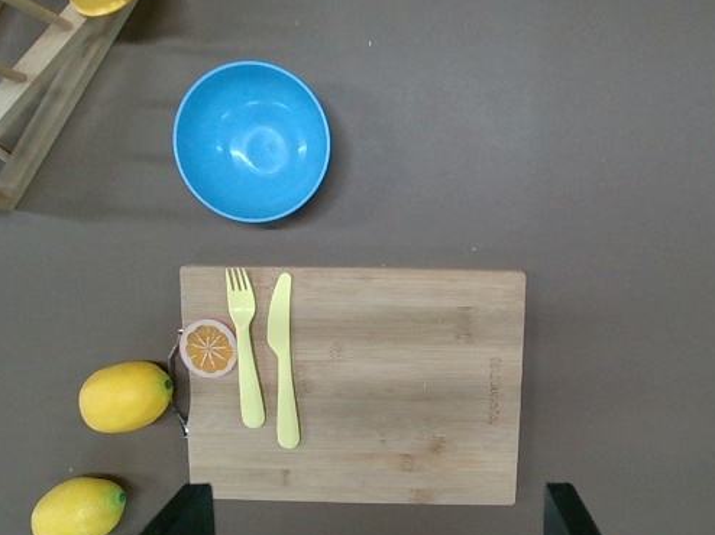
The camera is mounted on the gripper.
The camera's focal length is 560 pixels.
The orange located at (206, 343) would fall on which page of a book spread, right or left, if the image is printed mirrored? right
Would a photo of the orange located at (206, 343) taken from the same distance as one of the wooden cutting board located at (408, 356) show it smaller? yes
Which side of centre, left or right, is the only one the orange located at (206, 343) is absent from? right
